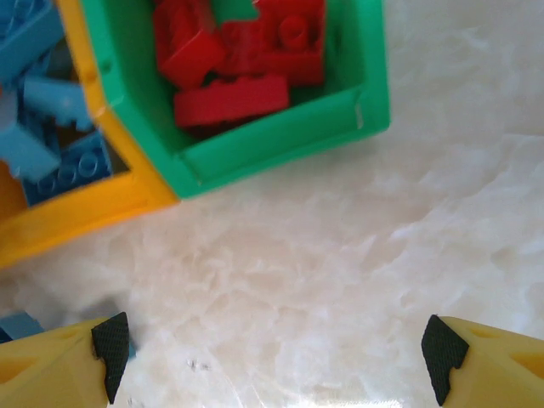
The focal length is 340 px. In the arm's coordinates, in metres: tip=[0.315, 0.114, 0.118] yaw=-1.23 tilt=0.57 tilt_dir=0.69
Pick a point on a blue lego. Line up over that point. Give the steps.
Blue lego: at (31, 25)
Where the gripper would land: (312, 280)
Gap right in the image ≈ -0.154 m
Gap up in the image ≈ 0.149 m
Image right, in the arm's axes = (cos(yaw), sin(yaw)) = (cos(-1.23), sin(-1.23)) = (0.334, -0.942)
Image up, in the arm's axes = (-sin(yaw), cos(yaw)) = (0.942, 0.334)
Move = gap right * image right + gap up * image up = -0.154 * (0.334, -0.942) + 0.149 * (0.942, 0.334) = (0.089, 0.195) m
New position = tip + move = (0.315, 0.114) + (0.089, 0.195) = (0.404, 0.309) m
Distance to move = sqrt(0.089^2 + 0.195^2) = 0.214 m
Lined up before the move (within 0.02 m)? 0.214 >= 0.02, so no
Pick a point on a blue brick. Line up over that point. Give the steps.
Blue brick: at (55, 98)
Where the gripper would land: (312, 280)
Gap right in the image ≈ -0.149 m
Gap up in the image ≈ 0.110 m
Image right, in the arm's axes = (cos(yaw), sin(yaw)) = (cos(-1.23), sin(-1.23)) = (0.334, -0.942)
Image up, in the arm's axes = (-sin(yaw), cos(yaw)) = (0.942, 0.334)
Move = gap right * image right + gap up * image up = -0.149 * (0.334, -0.942) + 0.110 * (0.942, 0.334) = (0.054, 0.177) m
New position = tip + move = (0.315, 0.114) + (0.054, 0.177) = (0.369, 0.291) m
Distance to move = sqrt(0.054^2 + 0.177^2) = 0.185 m
Lined up before the move (within 0.02 m)? 0.185 >= 0.02, so no
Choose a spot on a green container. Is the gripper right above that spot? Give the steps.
Green container: at (338, 112)
Where the gripper would land: (312, 280)
Gap right in the image ≈ 0.018 m
Gap up in the image ≈ 0.087 m
Image right, in the arm's axes = (cos(yaw), sin(yaw)) = (cos(-1.23), sin(-1.23)) = (0.334, -0.942)
Image up, in the arm's axes = (-sin(yaw), cos(yaw)) = (0.942, 0.334)
Move = gap right * image right + gap up * image up = 0.018 * (0.334, -0.942) + 0.087 * (0.942, 0.334) = (0.088, 0.012) m
New position = tip + move = (0.315, 0.114) + (0.088, 0.012) = (0.403, 0.126) m
Distance to move = sqrt(0.088^2 + 0.012^2) = 0.089 m
Lined up (within 0.02 m)? 0.089 >= 0.02, so no
